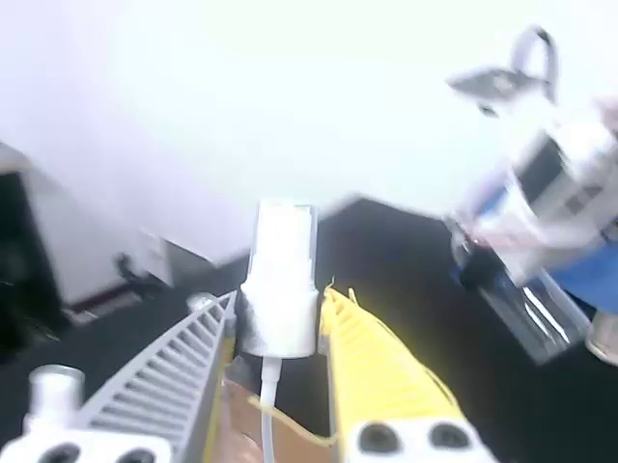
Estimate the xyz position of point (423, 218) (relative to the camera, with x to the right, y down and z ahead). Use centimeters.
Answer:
(23.3, -1.2, 81.4)

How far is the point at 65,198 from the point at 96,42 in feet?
2.255

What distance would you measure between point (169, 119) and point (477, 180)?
0.782 metres

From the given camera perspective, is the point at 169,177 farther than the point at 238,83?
Yes

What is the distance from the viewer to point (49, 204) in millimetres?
1663

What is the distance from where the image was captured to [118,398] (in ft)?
0.277

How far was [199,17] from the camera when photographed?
3.005ft

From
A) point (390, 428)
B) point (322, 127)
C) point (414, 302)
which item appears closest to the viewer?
point (390, 428)

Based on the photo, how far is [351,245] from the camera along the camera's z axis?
730mm

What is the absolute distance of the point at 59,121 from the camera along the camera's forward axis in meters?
1.468

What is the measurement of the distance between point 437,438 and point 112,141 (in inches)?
57.06

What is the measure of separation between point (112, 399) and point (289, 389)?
374 mm

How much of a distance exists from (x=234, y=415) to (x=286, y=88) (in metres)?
0.656

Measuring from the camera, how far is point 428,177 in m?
0.743

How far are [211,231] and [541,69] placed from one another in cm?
90.4

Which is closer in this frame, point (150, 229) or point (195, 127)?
point (195, 127)

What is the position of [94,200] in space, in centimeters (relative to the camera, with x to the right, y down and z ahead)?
(-73.1, -8.9, 157.2)

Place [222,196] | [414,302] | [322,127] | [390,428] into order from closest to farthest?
1. [390,428]
2. [414,302]
3. [322,127]
4. [222,196]

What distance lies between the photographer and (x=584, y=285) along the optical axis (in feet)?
1.601

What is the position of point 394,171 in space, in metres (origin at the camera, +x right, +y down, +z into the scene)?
(0.172, -0.096, 0.781)

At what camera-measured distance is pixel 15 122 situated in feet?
4.705

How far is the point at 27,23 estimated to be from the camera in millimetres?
1291

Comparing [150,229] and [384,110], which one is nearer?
[384,110]
